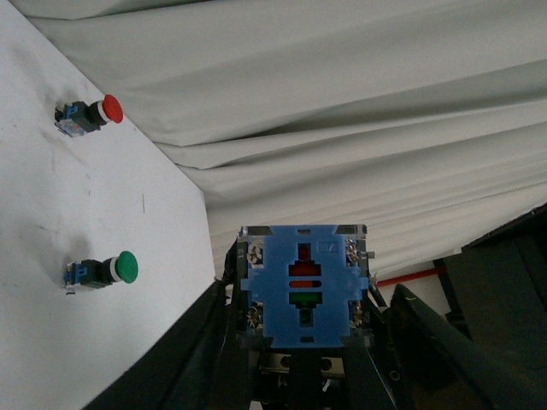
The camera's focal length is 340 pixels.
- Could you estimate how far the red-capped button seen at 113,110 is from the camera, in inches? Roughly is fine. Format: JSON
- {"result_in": 17}
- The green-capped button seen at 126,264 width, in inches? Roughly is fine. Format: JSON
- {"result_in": 1}
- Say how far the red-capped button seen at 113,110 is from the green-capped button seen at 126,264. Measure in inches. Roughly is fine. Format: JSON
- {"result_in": 8}
